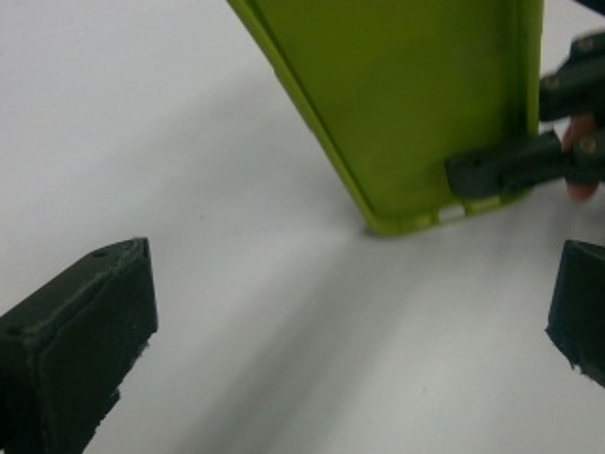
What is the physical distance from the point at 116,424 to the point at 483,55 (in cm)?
18.1

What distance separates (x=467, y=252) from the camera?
0.701 ft

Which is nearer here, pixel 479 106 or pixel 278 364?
pixel 479 106

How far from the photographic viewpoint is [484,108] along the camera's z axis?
149mm

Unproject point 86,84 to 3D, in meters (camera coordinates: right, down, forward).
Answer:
(-0.117, -0.078, 0.225)

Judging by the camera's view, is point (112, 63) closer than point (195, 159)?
No

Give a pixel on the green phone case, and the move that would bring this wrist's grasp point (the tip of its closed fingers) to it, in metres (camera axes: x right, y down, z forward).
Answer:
(407, 104), offset (0.024, -0.051, 0.032)

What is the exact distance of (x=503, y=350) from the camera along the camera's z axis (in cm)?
19.0

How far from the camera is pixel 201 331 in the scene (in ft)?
0.561

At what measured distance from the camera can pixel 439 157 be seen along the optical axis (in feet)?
0.544

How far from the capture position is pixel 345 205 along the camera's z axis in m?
0.215

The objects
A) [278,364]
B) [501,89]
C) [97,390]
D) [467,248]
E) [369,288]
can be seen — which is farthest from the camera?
[467,248]

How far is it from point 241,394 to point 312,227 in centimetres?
8.3

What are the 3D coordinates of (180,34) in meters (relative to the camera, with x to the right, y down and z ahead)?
(-0.076, -0.120, 0.258)

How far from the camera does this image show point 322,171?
0.731 ft

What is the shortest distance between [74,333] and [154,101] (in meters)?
0.189

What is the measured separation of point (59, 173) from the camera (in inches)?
7.69

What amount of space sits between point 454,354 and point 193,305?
0.119 m
